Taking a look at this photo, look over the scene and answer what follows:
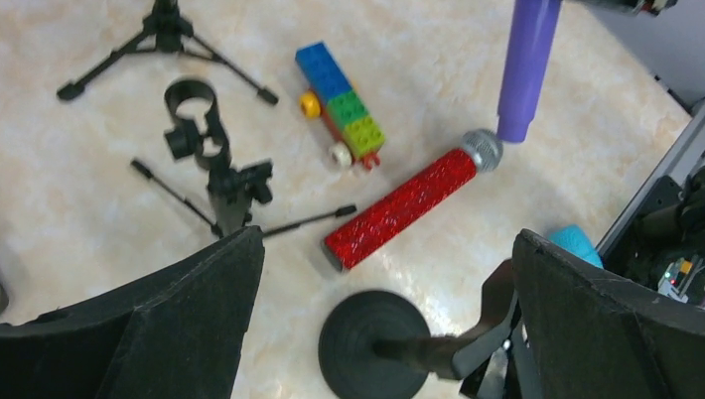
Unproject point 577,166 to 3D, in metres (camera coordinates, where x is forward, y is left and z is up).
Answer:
(0.538, -0.294, 0.043)

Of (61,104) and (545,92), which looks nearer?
(61,104)

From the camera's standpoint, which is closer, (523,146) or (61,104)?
(61,104)

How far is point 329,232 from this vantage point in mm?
441

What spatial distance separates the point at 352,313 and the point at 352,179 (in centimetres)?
14.0

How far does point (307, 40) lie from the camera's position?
1.654ft

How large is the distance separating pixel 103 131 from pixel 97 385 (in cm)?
41.6

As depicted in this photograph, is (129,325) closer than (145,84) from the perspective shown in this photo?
Yes

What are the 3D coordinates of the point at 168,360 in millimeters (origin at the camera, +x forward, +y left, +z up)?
(91, 37, -33)

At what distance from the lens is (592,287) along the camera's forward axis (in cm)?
8.9

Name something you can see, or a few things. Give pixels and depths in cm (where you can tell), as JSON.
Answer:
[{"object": "clip", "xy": [211, 150]}, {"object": "red microphone", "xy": [410, 206], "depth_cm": 43.2}, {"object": "round-base stand", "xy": [367, 352], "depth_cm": 40.2}]

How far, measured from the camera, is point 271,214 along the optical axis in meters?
0.434

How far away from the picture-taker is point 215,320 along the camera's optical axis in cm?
11.4

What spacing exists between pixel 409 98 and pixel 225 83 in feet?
0.688

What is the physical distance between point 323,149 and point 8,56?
0.311 metres

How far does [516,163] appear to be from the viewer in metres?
0.518

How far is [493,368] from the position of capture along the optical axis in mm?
206

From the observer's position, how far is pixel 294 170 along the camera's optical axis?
0.453 meters
